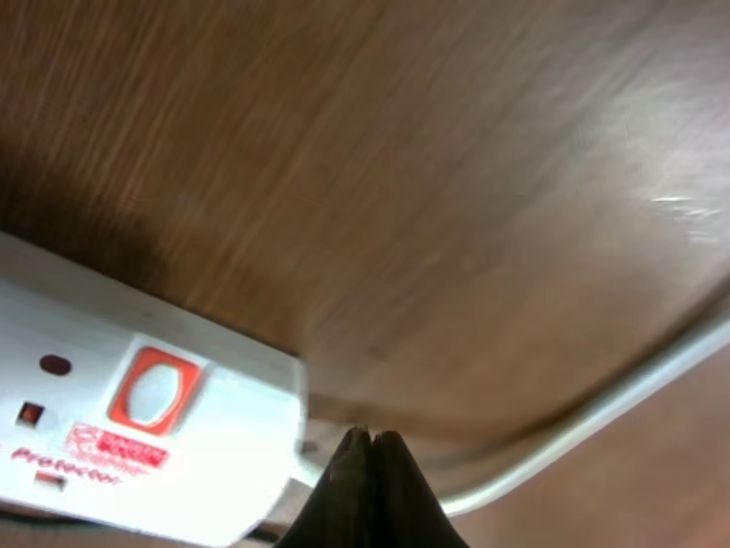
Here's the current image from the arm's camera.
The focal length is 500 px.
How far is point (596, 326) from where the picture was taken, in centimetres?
Close to 16.8cm.

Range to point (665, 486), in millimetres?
Close to 228mm.

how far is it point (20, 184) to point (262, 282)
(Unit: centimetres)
Looks like 6.3cm.

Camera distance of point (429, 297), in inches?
That's 6.0in.

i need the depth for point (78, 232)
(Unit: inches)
Point (78, 232) sits about 5.1in away.

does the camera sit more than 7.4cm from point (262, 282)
yes

